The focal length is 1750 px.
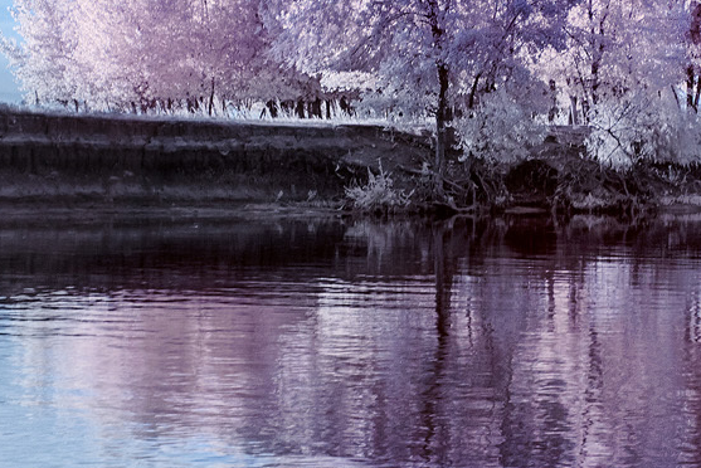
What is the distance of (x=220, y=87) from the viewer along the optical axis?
2871 inches

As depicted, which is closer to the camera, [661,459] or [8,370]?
[661,459]

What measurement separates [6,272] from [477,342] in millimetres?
11963

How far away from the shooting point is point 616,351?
19594mm

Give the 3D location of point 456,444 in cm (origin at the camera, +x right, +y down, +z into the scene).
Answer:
(84, 167, 1403)

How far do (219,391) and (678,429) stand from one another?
4.49 meters

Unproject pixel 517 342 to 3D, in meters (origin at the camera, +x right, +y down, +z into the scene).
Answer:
(1.94, 1.27, 20.38)

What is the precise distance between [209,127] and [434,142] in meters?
8.36

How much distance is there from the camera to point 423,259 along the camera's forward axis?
33199 millimetres

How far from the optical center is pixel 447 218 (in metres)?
48.3

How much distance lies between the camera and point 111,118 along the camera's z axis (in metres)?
54.0

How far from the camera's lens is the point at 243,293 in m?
26.0

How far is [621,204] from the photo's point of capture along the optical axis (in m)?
51.0

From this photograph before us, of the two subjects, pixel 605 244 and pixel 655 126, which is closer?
pixel 605 244

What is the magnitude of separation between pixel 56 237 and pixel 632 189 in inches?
747

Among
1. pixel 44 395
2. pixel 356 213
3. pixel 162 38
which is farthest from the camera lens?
pixel 162 38

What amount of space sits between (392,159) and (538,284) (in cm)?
2402

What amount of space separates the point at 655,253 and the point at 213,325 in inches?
588

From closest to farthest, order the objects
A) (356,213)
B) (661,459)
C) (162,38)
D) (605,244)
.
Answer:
1. (661,459)
2. (605,244)
3. (356,213)
4. (162,38)

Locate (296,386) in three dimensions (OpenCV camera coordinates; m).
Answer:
(-0.51, 1.46, 16.99)

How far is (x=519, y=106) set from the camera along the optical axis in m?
49.3

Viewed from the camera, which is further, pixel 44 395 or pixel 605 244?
pixel 605 244

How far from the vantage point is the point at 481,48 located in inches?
1899
